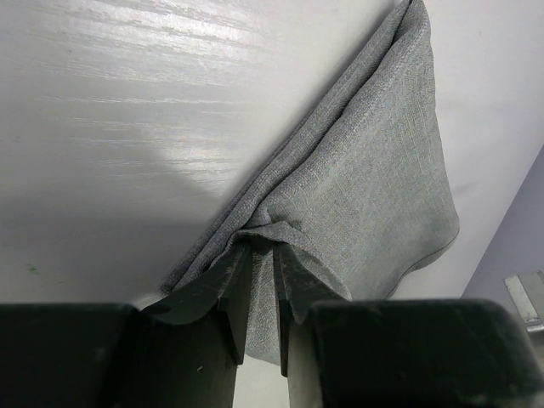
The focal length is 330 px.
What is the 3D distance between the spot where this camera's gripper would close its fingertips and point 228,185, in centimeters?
3.2

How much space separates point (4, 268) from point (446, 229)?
0.318 metres

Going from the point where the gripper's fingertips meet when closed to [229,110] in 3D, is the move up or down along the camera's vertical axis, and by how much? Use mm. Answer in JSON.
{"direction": "up", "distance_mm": 51}

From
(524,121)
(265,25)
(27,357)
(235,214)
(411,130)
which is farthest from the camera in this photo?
(524,121)

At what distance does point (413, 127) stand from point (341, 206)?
0.065 metres

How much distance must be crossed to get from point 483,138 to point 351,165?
0.230m

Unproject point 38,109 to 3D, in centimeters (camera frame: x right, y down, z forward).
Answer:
(-5.9, -2.5, 8.2)

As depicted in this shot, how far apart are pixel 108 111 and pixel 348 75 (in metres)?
0.103

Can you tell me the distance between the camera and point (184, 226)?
0.128 m

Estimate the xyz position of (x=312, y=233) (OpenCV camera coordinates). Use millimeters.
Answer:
(20, 13, 179)

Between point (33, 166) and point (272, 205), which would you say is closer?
point (33, 166)

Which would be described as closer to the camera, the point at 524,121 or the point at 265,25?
the point at 265,25

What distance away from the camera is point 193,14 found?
96 mm

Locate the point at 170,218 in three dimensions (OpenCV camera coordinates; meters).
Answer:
(-0.038, 0.004, 0.123)

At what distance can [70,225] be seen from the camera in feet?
0.326

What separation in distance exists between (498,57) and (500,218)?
0.439m

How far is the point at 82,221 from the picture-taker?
10.1 cm

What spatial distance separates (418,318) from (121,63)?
0.307 ft

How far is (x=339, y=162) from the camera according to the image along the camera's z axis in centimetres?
16.0

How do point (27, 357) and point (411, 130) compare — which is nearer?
point (27, 357)

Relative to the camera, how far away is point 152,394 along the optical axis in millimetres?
42

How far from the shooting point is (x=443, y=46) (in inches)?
7.74

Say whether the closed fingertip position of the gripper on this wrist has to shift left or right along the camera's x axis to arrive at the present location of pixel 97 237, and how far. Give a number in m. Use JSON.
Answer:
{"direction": "left", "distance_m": 0.051}

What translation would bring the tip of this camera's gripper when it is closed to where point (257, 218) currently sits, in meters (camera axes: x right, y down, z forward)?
(-0.001, -0.012, -0.003)

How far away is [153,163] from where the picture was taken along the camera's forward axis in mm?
109

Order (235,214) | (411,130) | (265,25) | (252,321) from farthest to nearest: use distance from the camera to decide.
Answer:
(411,130) > (252,321) > (235,214) > (265,25)

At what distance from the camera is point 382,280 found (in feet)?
0.915
